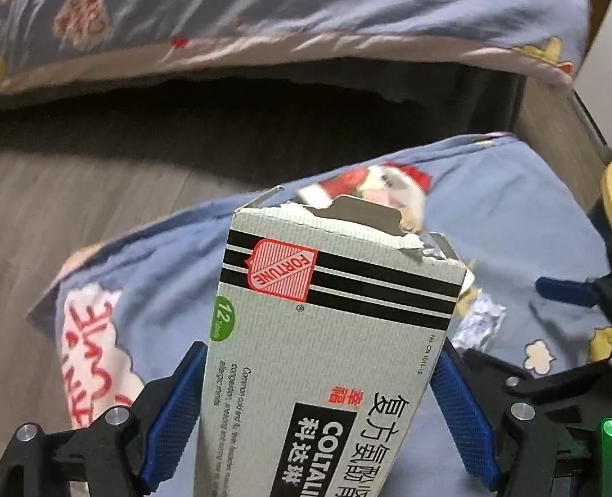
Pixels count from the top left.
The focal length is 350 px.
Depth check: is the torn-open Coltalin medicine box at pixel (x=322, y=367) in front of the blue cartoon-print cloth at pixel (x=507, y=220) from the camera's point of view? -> Yep.
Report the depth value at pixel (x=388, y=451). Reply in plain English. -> Approximately 9.5cm.
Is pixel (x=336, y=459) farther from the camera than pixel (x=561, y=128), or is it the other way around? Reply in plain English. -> Pixel (x=561, y=128), by depth.
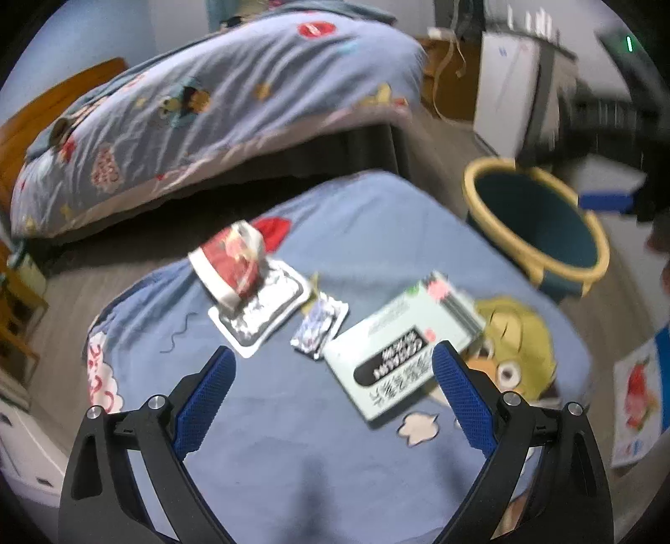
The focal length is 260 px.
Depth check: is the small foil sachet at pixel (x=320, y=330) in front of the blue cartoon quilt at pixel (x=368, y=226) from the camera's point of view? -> Yep.
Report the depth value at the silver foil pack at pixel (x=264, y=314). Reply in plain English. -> Approximately 23.3cm.
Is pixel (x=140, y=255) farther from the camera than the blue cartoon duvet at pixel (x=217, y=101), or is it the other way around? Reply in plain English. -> Pixel (x=140, y=255), by depth.
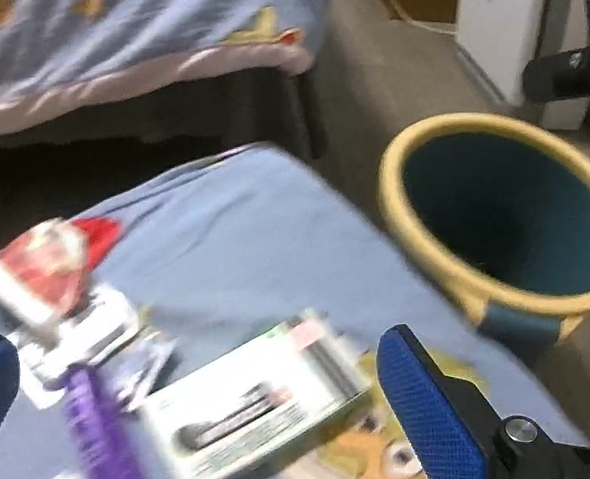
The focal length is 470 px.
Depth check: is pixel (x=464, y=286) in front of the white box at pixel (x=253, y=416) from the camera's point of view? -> Nope.
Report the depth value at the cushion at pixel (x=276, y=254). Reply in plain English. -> Approximately 37.3cm.
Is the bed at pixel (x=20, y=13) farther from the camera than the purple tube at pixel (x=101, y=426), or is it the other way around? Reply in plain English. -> The bed, by depth.
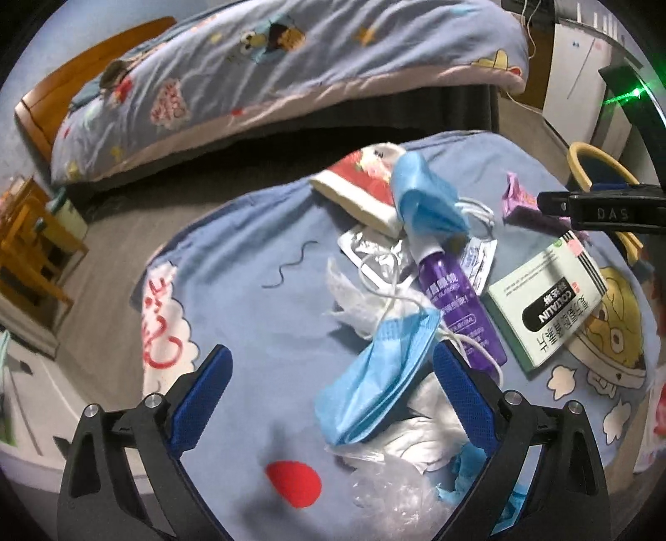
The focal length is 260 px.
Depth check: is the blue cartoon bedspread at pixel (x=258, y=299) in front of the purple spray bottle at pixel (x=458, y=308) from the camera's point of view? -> Nope.
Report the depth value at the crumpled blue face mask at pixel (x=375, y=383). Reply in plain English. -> Approximately 11.4cm.
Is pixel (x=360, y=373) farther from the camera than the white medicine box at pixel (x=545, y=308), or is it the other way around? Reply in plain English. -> The white medicine box at pixel (x=545, y=308), by depth.
